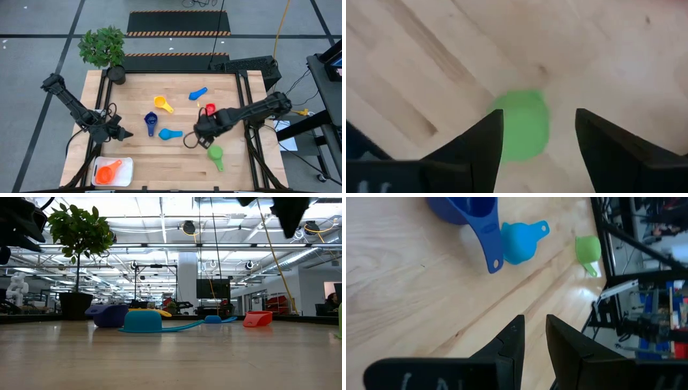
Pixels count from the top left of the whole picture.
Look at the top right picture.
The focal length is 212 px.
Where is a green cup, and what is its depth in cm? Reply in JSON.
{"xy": [521, 125], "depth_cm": 23.9}
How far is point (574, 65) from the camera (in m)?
0.257
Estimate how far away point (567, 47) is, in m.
0.251
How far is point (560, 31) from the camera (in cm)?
24.4
